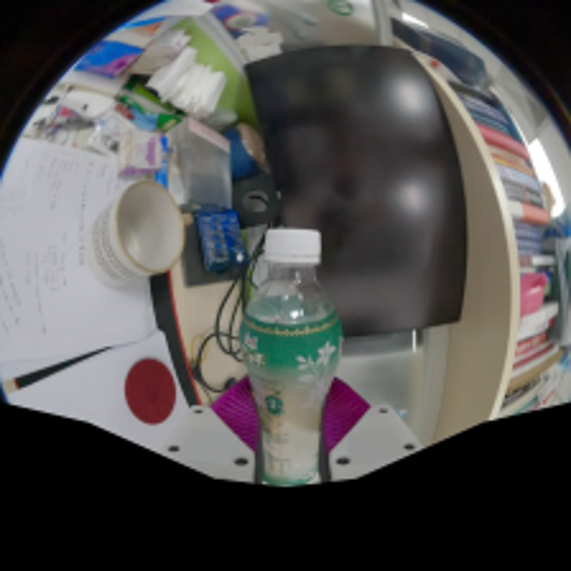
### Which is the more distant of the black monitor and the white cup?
the black monitor

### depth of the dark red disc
21.3 centimeters

